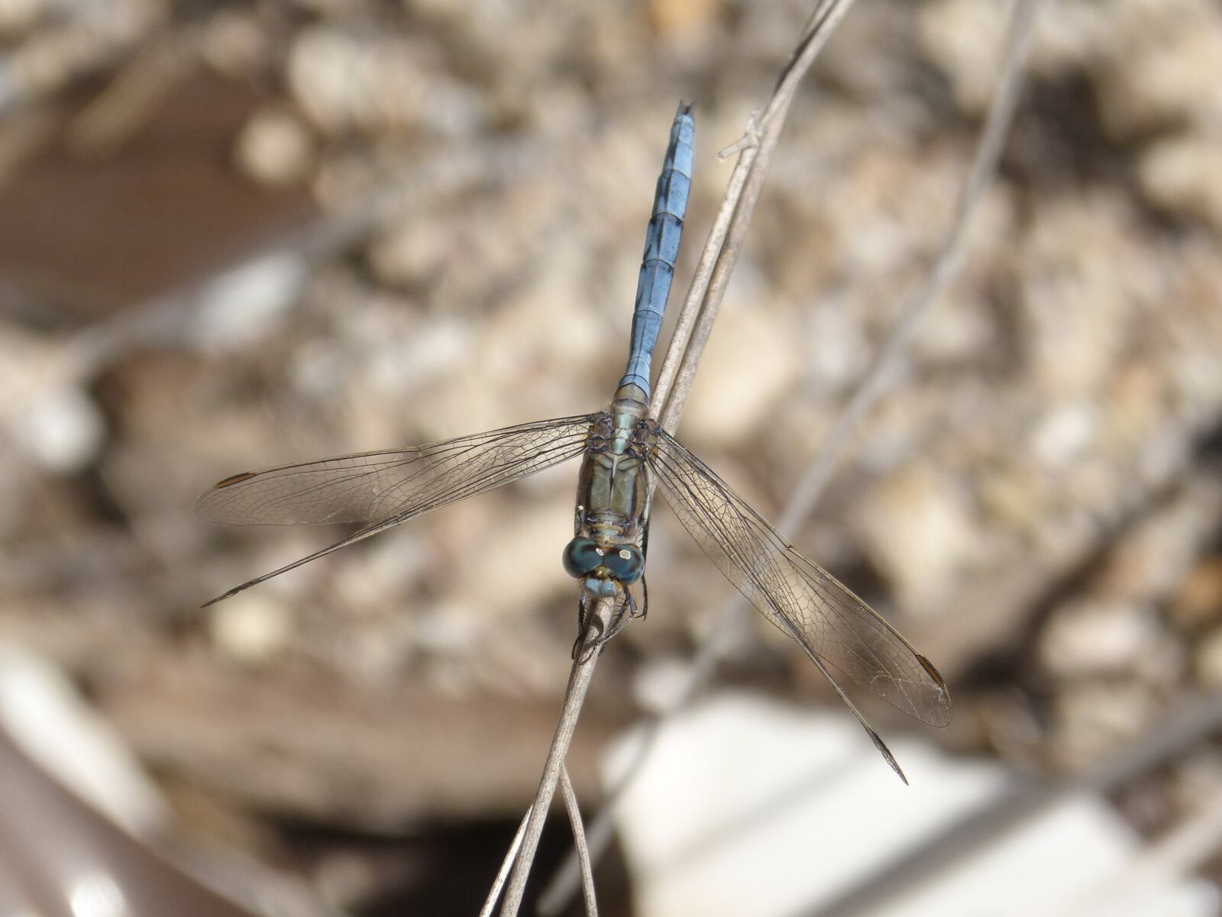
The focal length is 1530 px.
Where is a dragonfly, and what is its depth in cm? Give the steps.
Pixel: (610, 499)
Endpoints: (213, 487), (940, 676)
Size in the image = √((940 − 213)² + (676 − 487)²) = 751 px
Physical size ≈ 6.0 cm
Depth = focal length × physical size / size in the image = 1530 × 6.0 / 751 = 12.2 cm
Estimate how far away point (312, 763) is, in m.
0.179
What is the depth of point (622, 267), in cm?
17.9
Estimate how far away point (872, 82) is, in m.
0.175
